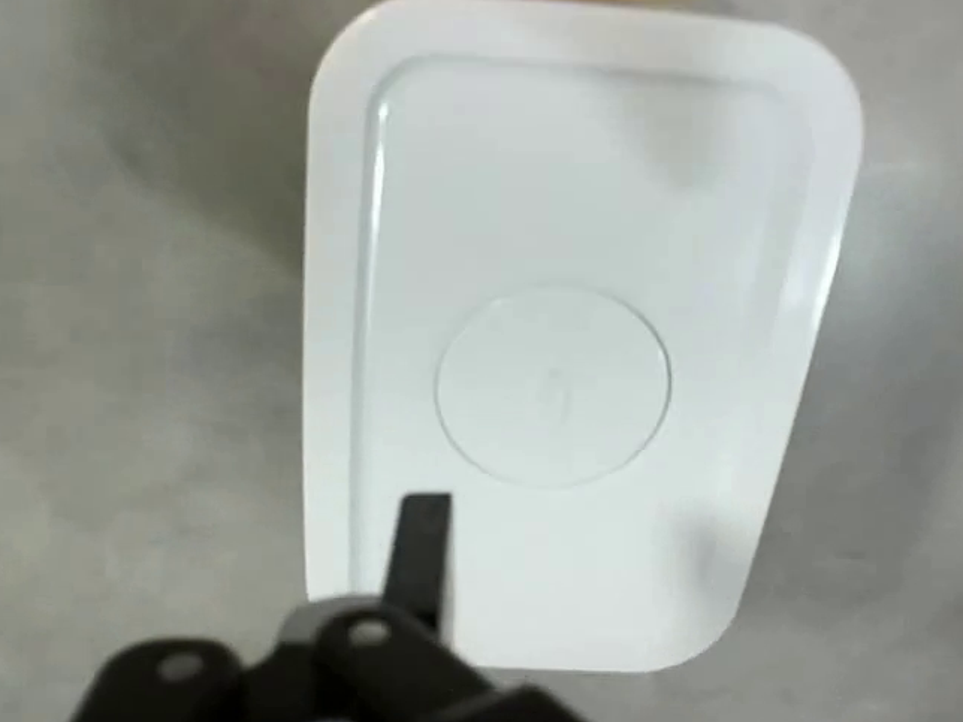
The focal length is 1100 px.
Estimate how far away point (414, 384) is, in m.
0.229
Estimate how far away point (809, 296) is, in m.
0.224
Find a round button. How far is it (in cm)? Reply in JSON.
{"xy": [555, 371], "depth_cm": 22.8}
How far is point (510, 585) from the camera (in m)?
0.258
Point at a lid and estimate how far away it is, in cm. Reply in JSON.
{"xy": [580, 165], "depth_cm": 20.5}
